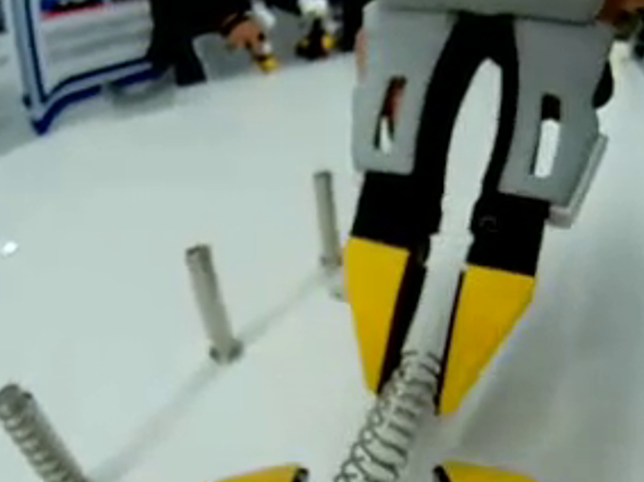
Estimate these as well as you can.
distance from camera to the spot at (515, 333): 21.5 centimeters
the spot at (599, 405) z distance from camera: 16.5 centimeters
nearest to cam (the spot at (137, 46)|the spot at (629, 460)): The spot at (629, 460)
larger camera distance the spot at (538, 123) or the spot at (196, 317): The spot at (196, 317)
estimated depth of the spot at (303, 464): 16.6 centimeters
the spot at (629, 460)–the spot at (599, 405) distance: 3.0 centimeters
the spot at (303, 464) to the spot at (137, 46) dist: 255.4 centimeters
